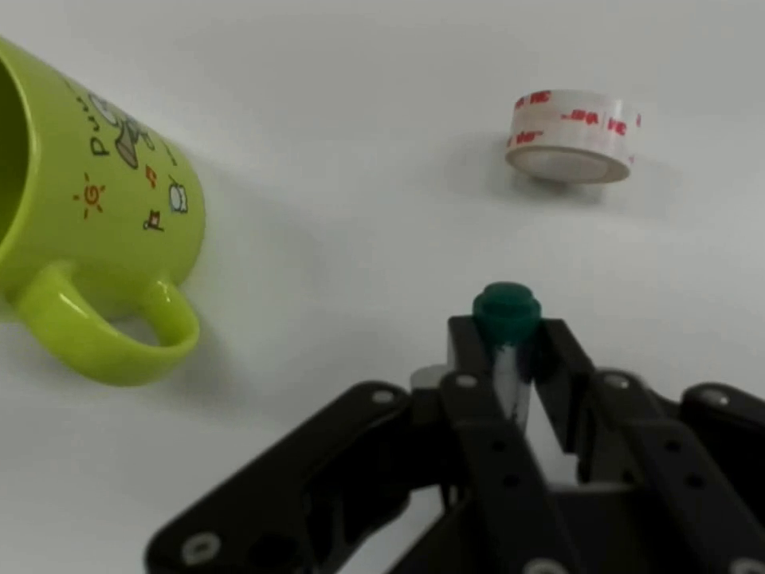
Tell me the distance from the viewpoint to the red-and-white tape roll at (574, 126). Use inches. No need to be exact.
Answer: 7in
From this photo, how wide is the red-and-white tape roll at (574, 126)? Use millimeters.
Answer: 40mm
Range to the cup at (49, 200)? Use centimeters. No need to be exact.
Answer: 15cm
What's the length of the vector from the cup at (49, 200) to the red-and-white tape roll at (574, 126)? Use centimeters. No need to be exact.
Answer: 15cm
